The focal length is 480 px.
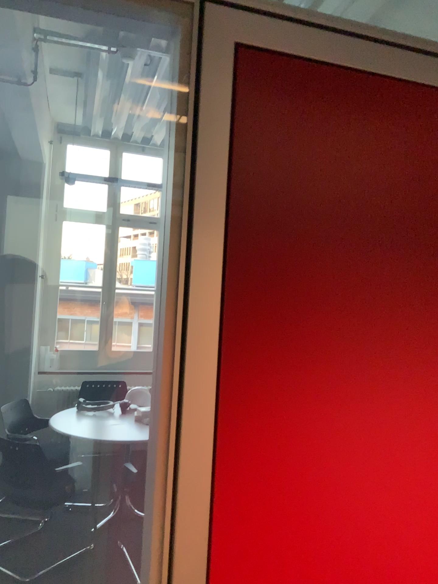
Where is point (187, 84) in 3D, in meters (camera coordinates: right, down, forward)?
(-0.05, -0.29, 0.70)

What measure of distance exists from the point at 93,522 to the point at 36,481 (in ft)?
2.35

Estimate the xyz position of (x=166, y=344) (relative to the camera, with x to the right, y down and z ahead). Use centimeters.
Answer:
(-7, 8, 69)

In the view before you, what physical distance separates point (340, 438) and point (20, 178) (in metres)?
4.63

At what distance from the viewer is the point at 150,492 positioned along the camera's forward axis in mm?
705

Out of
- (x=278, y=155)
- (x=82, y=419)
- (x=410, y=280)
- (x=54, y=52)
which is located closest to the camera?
(x=278, y=155)

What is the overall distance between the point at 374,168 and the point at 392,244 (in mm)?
127

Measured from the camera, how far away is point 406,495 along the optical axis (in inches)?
31.6

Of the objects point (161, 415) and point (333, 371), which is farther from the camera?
point (333, 371)

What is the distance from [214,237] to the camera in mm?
705

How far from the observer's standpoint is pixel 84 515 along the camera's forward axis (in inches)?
144

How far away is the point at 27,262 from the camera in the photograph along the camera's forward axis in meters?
4.89

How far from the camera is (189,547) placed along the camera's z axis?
68 centimetres

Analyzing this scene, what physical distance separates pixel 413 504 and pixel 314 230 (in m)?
0.49

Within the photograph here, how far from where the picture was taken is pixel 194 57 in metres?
0.71

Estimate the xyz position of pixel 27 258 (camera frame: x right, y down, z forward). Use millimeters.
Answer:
(-1925, -281, 4887)

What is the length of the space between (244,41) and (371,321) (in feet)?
1.57

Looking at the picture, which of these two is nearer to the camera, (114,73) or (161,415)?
(161,415)

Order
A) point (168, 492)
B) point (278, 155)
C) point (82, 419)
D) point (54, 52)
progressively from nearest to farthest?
point (168, 492) → point (278, 155) → point (54, 52) → point (82, 419)

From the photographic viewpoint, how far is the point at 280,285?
2.42ft

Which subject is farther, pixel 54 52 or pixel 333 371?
pixel 54 52

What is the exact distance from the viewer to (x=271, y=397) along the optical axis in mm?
733

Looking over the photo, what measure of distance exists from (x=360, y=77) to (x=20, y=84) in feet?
9.46
